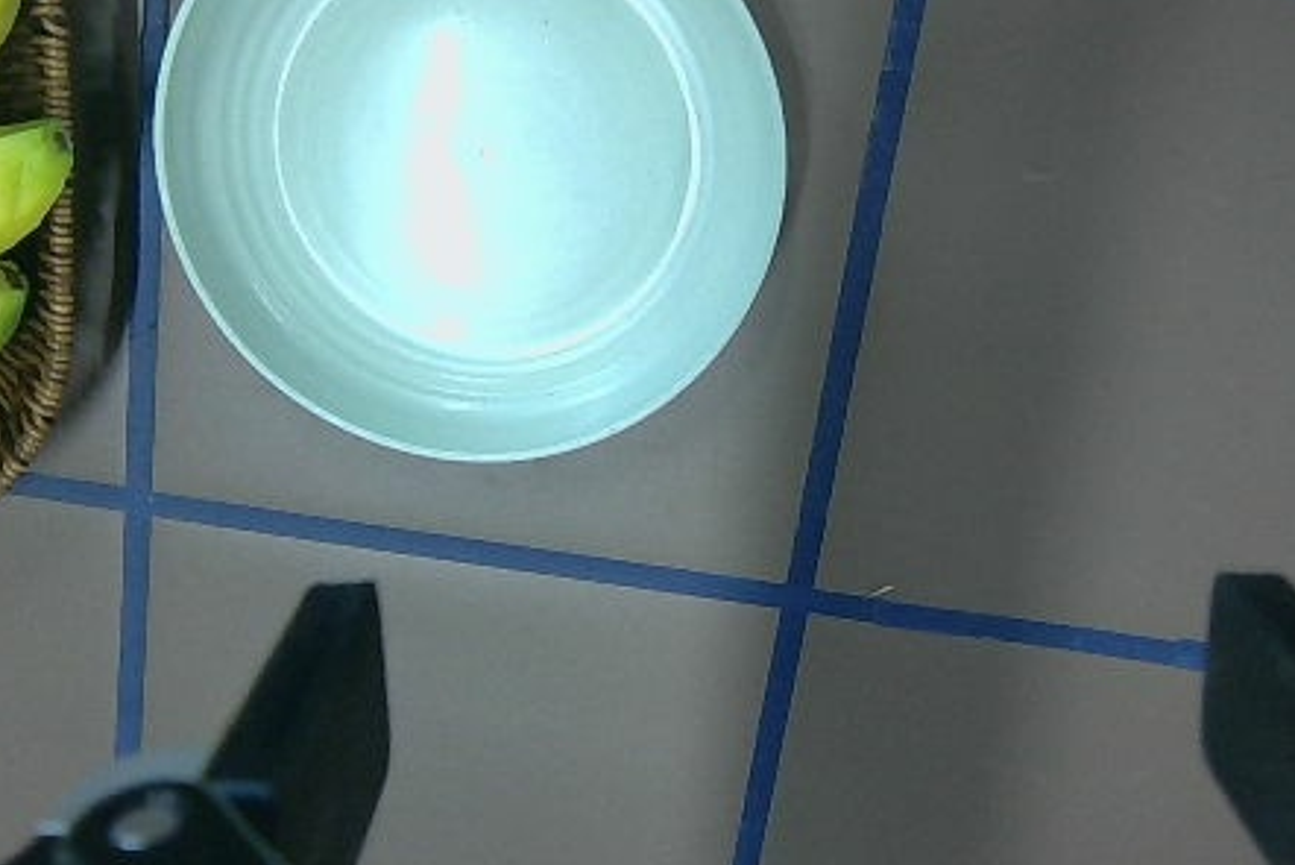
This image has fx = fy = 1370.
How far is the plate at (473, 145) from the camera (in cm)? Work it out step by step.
Actual size ≈ 19.6 cm
Opposite edges: (153, 146), (783, 146)
Size in the image = 783 − 153 = 630 px
Depth = focal length × actual size / size in the image = 1370 × 19.6 / 630 = 42.6 cm
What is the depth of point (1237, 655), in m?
0.136
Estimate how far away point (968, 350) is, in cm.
46.4
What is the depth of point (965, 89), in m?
0.439
